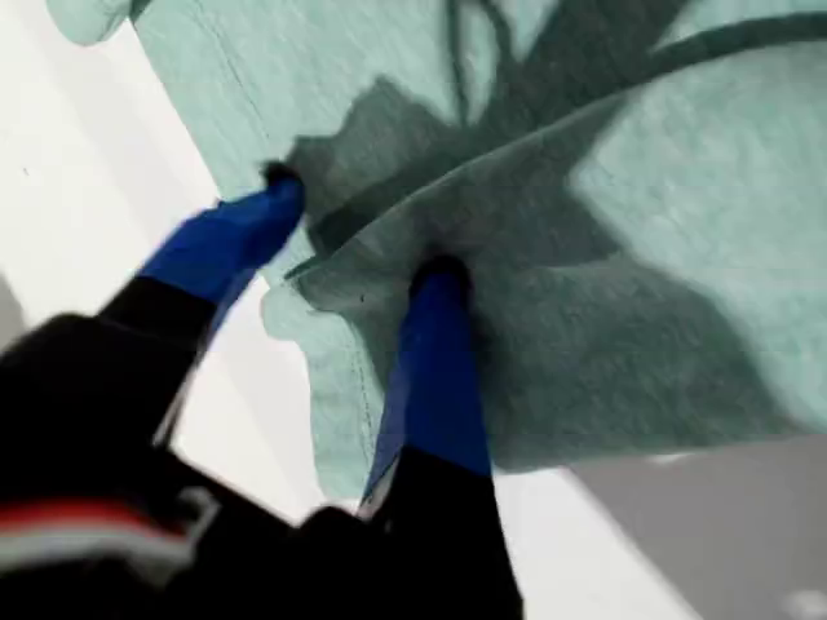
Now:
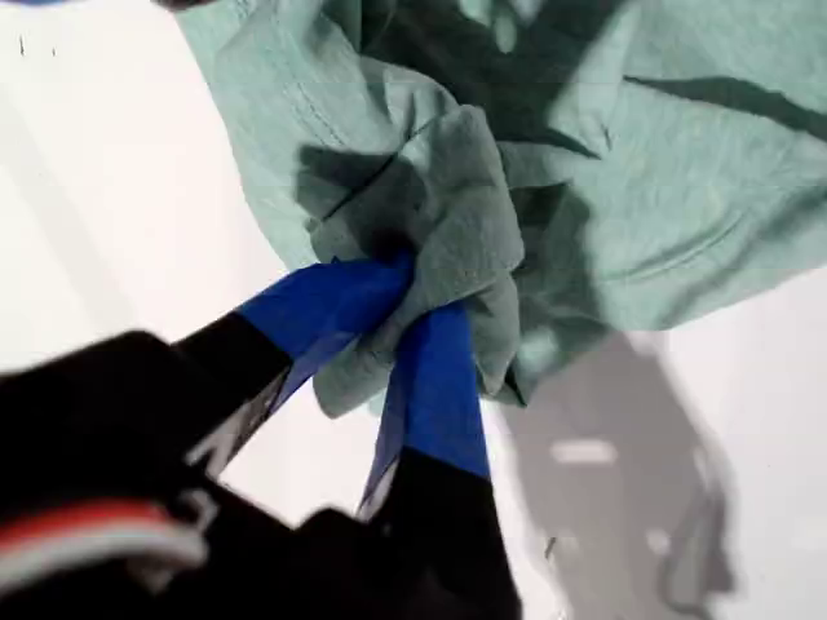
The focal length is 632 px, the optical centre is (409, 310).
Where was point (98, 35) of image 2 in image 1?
out of view
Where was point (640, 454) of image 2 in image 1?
out of view
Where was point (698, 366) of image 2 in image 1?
out of view
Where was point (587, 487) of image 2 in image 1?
out of view
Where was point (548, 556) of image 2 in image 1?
out of view
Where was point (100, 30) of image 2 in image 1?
out of view
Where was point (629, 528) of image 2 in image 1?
out of view
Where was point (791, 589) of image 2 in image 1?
out of view
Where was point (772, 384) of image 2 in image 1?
out of view
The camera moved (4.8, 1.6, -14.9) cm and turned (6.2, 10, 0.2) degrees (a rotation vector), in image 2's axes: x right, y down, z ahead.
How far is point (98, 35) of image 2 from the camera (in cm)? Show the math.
In image 1: out of view, so can't triangulate
Depth by eye: about 25.3 cm
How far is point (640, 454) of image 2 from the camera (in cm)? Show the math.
In image 1: out of view, so can't triangulate
Depth by eye: about 22.3 cm
